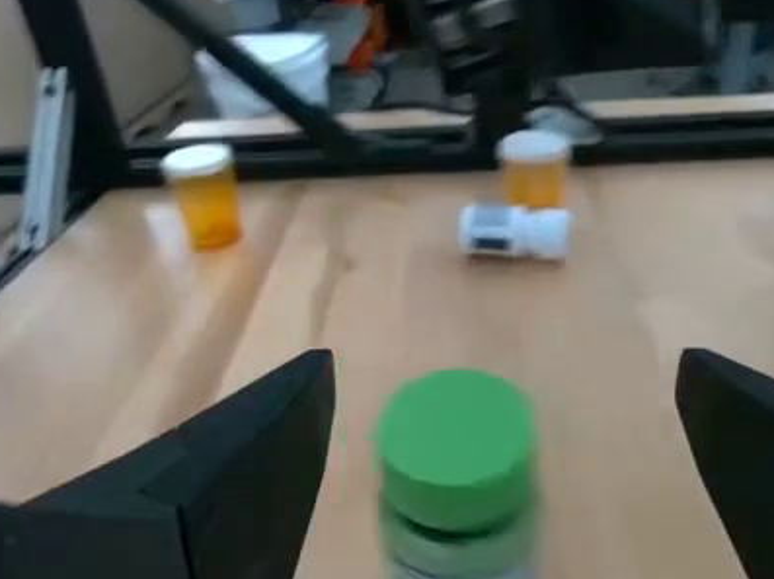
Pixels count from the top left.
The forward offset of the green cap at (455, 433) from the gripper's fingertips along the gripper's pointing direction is 46 millimeters.
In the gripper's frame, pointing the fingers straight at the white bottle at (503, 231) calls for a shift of 27 millimeters to the right and 68 millimeters down.
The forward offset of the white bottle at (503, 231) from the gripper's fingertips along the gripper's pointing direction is 294 millimeters.
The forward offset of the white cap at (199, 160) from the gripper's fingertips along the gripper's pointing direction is 337 millimeters.
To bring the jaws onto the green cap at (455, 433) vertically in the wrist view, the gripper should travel 45 millimeters down.
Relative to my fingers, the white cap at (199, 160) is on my left.
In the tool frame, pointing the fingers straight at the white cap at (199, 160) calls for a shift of 180 millimeters to the left and 30 millimeters down.
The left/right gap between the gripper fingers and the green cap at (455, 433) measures 8 millimeters to the left.
